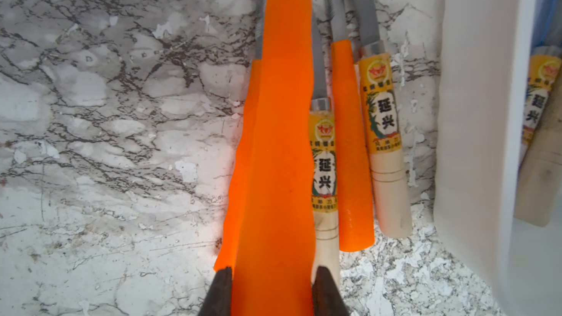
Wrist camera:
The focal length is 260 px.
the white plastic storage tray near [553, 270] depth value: 0.199m
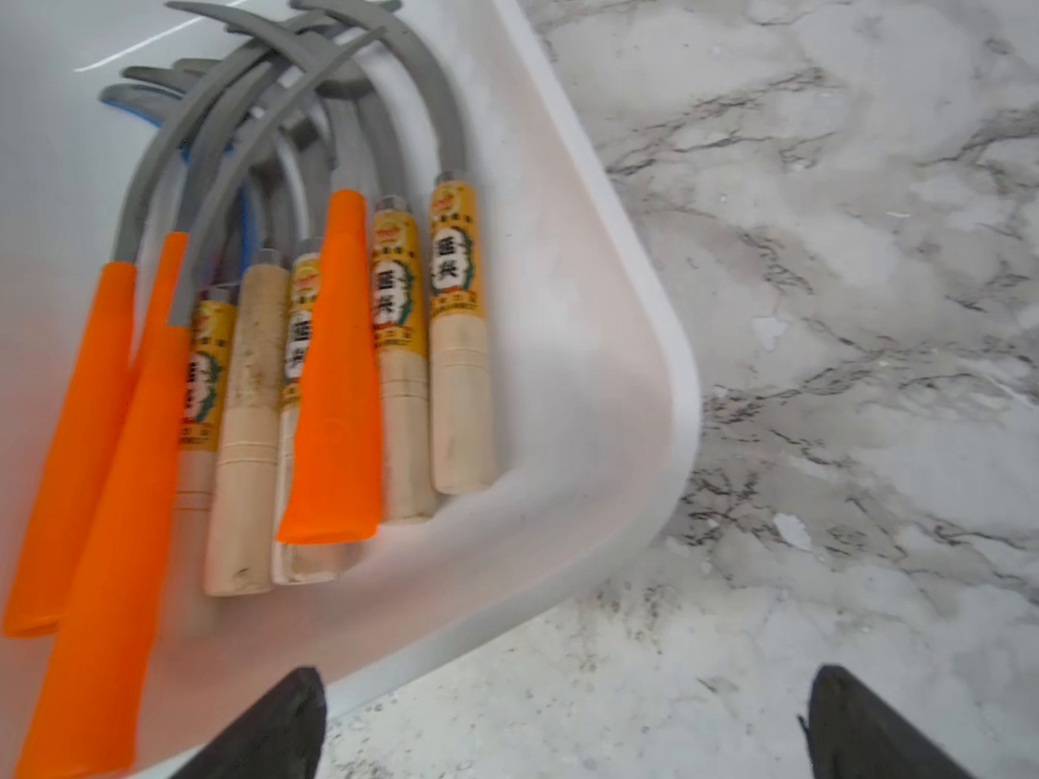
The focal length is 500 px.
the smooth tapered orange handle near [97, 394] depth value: 0.193m
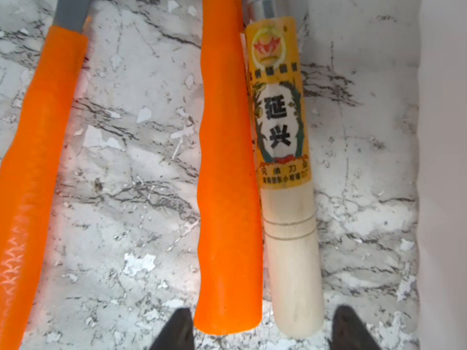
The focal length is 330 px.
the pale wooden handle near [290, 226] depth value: 0.139m
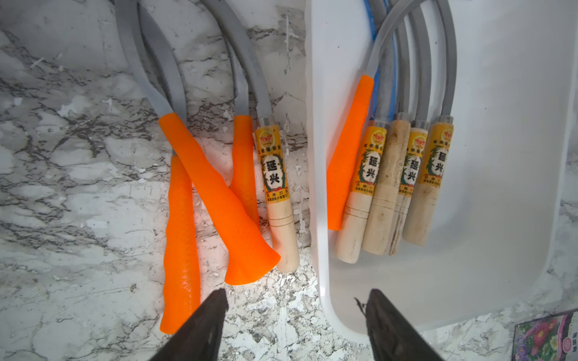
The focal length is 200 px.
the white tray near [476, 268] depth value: 0.218m
